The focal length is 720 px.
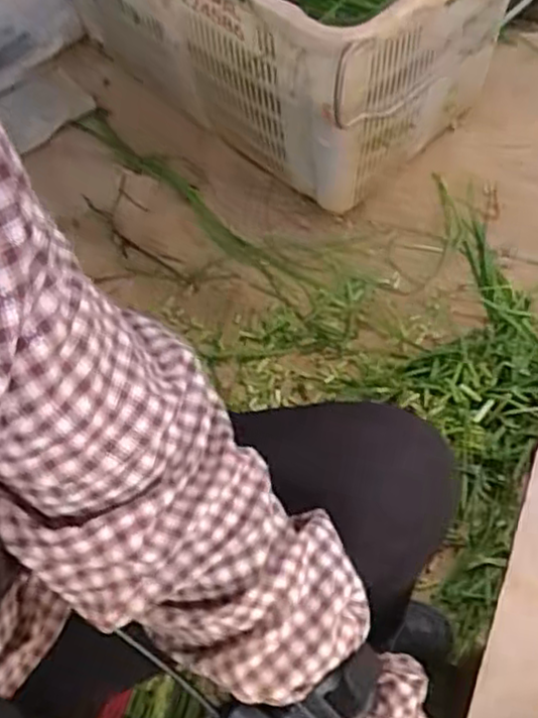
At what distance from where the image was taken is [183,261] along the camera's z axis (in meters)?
1.093

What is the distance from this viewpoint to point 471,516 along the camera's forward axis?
0.871 metres

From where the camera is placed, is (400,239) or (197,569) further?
(400,239)

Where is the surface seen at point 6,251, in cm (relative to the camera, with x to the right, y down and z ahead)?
(-8.2, -3.4, 24.4)

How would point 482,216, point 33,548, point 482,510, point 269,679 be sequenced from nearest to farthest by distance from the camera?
point 33,548 → point 269,679 → point 482,510 → point 482,216

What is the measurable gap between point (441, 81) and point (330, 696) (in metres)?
0.868

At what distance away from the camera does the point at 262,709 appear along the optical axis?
1.309 feet

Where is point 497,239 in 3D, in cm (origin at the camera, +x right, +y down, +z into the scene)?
(35.0, -18.2, 107.1)

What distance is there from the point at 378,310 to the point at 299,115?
282 mm

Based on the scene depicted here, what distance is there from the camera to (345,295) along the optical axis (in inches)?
40.77

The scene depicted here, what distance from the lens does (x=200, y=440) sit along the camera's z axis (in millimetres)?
368

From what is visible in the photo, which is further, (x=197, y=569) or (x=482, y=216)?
(x=482, y=216)

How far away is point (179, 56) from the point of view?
1051 mm

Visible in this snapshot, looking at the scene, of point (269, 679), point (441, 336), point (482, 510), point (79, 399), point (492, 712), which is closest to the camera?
point (79, 399)

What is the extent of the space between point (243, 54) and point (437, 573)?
687 mm

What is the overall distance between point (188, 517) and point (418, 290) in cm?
75.2

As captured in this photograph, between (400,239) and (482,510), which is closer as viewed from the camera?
(482,510)

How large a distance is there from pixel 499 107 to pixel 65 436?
1064 mm

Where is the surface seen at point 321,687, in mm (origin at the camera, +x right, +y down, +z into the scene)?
(30, 184, 395)

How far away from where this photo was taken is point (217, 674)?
14.97 inches

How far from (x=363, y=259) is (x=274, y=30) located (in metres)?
0.355

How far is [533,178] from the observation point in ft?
3.690

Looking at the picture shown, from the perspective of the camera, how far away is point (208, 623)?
1.232ft
